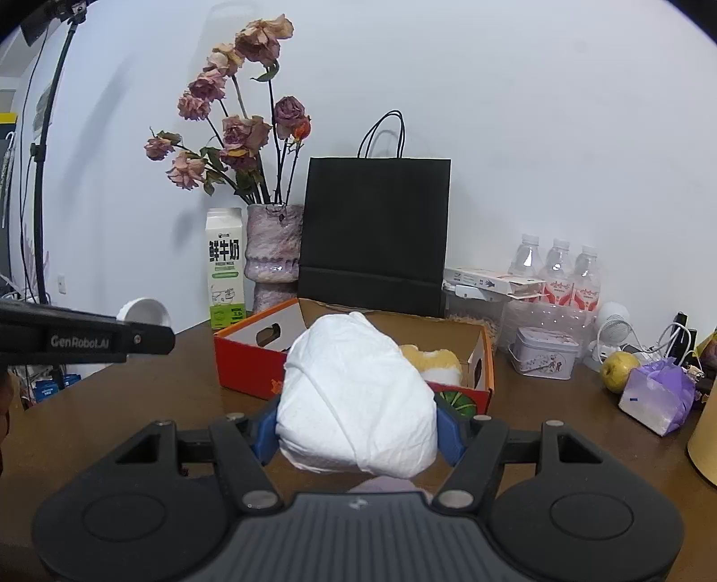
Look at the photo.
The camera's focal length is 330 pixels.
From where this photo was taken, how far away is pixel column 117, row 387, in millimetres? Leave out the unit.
361
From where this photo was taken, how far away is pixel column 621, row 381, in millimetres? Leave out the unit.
389
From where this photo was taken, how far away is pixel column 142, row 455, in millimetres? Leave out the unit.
69
